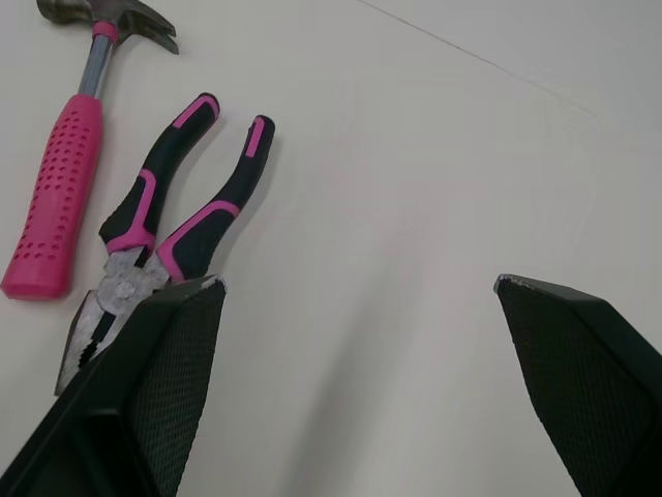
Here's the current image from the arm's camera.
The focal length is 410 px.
What's the camera depth reading for the spot at (205, 171) (centimetres)? Format: JSON
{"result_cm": 20.0}
Which sits closer to the camera, the spot at (514, 311) or the spot at (385, 438), in this frame? Format: JSON
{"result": "spot at (514, 311)"}
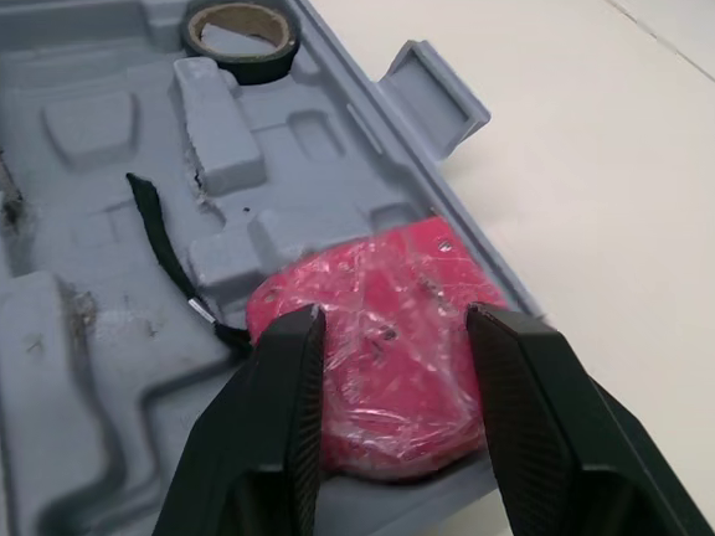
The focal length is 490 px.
What's the camera depth reading for the spot at (463, 111) (centimetres)? Format: JSON
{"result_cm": 14.1}
Which sits closer to the camera, the spot at (631, 40) or the spot at (477, 431), in this frame? Format: JSON
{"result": "spot at (477, 431)"}
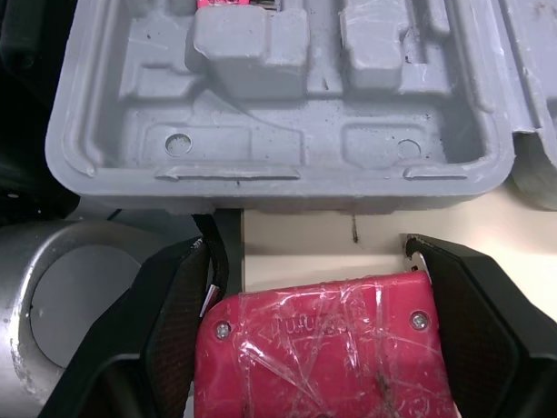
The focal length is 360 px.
What's the camera depth reading for the spot at (484, 273) (centimetres)? Format: JSON
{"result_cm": 7.5}
Which sits closer to the camera, the spot at (304, 259) or the spot at (374, 404), in this frame? Format: JSON
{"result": "spot at (374, 404)"}
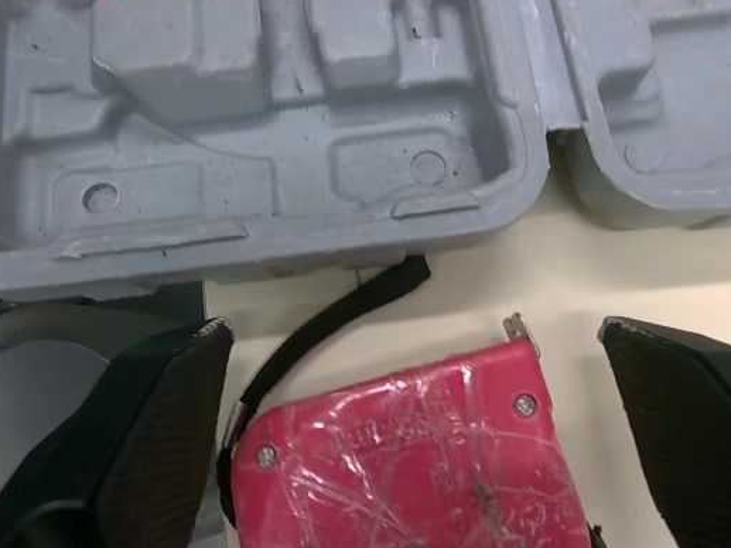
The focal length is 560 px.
What's the camera depth reading for the spot at (43, 325) (centimetres)? Format: JSON
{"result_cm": 18.8}
